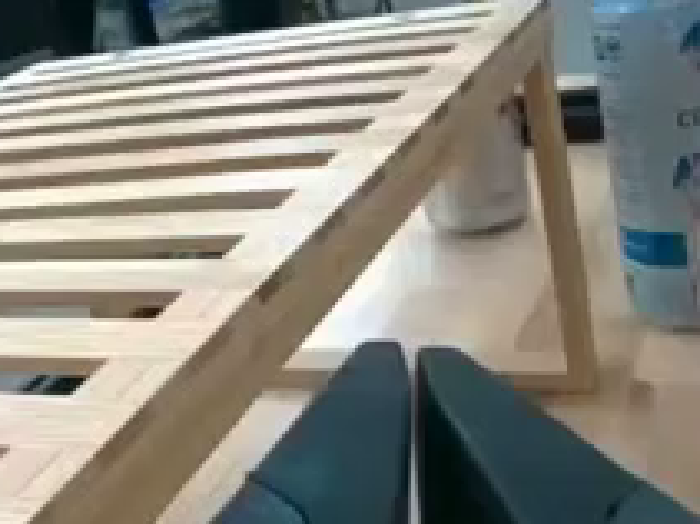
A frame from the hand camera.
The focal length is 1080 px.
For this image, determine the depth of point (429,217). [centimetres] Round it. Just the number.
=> 67
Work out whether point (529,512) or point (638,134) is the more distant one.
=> point (638,134)
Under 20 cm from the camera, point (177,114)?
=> no
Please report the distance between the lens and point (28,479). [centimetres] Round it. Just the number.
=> 16
